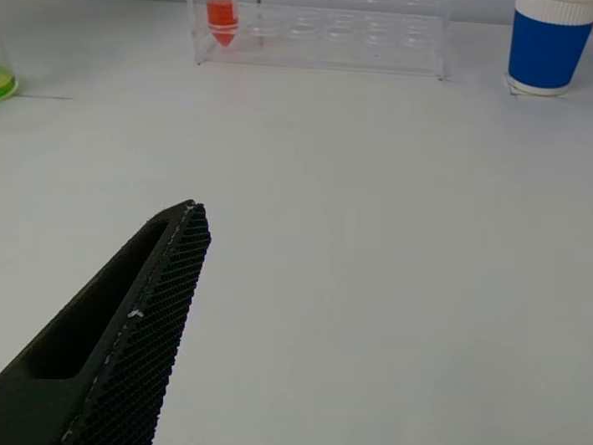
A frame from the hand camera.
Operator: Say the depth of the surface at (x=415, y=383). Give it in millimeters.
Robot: Estimated at 245 mm.
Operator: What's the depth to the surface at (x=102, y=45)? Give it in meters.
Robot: 0.573 m.
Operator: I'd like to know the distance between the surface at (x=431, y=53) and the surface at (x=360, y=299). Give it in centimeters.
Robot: Roughly 33.4 cm in a straight line.
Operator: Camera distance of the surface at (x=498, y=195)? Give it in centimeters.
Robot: Maybe 36.0 cm.
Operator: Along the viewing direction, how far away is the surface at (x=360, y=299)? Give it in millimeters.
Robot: That's 289 mm.
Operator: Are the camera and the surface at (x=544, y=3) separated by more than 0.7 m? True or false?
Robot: false
